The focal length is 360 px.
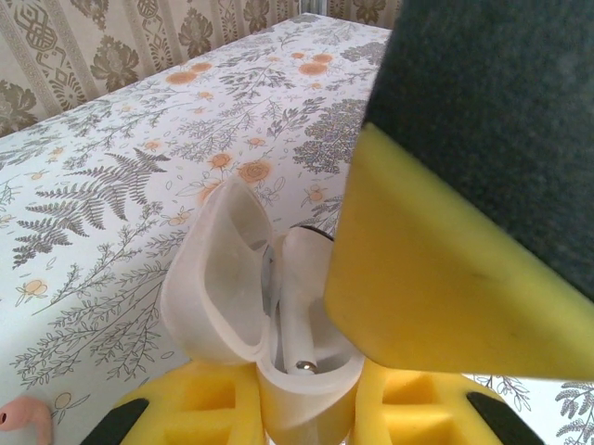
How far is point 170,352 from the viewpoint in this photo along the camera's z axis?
0.707 ft

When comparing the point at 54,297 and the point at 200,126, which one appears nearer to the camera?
the point at 54,297

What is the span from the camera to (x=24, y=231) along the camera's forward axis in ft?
0.950

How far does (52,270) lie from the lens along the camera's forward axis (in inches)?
10.25

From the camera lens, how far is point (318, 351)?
2.87 inches

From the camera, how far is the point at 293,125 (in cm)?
39.9

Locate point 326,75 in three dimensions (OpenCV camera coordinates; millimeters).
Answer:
(35, -200, 489)

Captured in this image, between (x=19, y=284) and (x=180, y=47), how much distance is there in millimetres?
419

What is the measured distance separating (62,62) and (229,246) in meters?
0.472

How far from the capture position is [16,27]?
37.3 cm

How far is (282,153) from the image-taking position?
1.185ft

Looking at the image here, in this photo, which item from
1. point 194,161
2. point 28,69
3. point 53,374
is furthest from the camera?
point 28,69

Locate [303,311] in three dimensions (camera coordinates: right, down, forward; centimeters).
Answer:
(0.1, 1.9, 7.8)

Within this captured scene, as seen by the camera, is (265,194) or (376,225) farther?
(265,194)

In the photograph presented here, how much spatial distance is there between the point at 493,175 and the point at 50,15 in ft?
1.686

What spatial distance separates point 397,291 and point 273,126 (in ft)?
1.228

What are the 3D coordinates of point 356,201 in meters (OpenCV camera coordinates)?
(0.006, -0.002, 0.040)

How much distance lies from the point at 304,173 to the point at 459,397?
0.284 m

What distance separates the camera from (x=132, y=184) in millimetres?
329

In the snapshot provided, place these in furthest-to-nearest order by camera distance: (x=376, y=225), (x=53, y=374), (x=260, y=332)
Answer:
1. (x=53, y=374)
2. (x=260, y=332)
3. (x=376, y=225)

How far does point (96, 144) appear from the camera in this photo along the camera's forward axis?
378 mm

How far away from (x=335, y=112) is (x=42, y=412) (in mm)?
368

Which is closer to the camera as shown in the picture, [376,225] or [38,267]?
[376,225]
